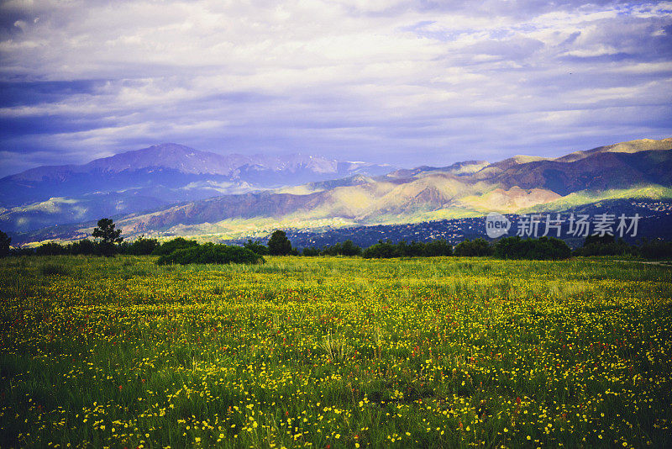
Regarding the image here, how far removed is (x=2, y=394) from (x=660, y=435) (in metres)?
11.1

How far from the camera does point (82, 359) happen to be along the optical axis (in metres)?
8.06

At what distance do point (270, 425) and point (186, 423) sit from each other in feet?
4.70

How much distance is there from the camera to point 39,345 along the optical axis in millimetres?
8945

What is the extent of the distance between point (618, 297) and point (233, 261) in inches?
1152

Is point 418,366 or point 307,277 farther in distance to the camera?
point 307,277

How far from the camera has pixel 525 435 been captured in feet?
18.2

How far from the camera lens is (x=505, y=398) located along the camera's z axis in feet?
21.5

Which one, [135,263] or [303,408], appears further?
[135,263]

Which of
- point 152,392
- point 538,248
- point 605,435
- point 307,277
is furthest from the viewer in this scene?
point 538,248

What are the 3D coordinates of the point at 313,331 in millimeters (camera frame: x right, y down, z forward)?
(-664, 3197, 10398)

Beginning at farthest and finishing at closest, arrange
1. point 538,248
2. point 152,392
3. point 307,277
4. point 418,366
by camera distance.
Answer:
point 538,248
point 307,277
point 418,366
point 152,392

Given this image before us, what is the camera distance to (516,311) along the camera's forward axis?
12.4 metres

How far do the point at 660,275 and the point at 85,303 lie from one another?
31663mm

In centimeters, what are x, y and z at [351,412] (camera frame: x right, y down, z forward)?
(26, 320, 593)

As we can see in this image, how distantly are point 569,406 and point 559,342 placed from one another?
360 cm

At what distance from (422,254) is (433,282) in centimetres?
4621

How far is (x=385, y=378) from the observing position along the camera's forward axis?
7.46 metres

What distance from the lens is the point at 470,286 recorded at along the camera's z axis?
57.5 ft

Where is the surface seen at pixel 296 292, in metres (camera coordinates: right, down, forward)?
(-1.83, 3.16, 16.30)

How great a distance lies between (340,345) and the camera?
8.91 m

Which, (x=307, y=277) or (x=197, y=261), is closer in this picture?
(x=307, y=277)

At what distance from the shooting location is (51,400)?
20.9 feet
